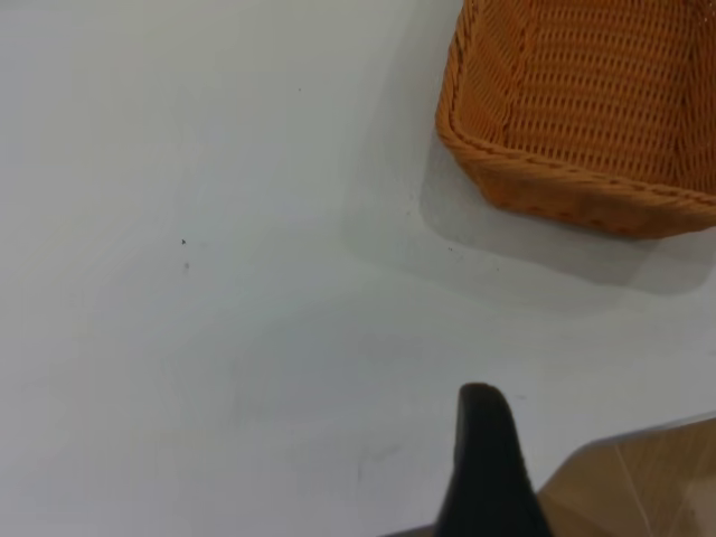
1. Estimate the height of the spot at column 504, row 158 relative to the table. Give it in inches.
3.7
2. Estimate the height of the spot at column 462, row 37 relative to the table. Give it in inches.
4.1
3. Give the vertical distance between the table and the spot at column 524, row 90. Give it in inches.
0.7
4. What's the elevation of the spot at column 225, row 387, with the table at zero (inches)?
0.0
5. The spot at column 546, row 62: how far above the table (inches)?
0.8
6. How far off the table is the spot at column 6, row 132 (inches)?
0.0
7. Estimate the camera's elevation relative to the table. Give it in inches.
16.6
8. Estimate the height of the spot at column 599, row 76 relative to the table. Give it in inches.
0.7
